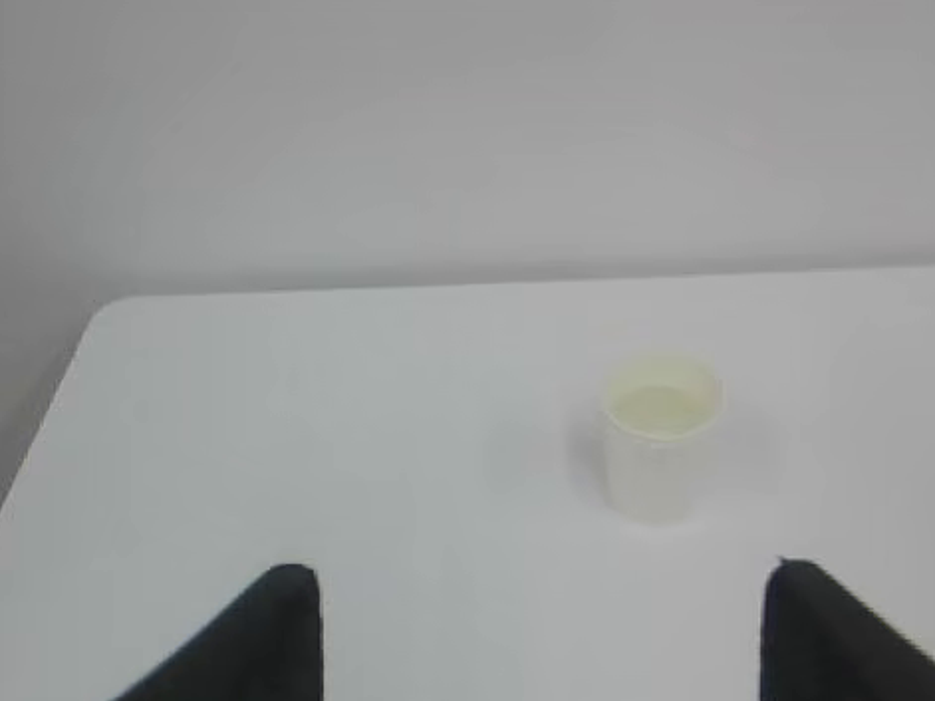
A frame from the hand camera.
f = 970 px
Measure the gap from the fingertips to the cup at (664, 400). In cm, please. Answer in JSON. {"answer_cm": 42.6}
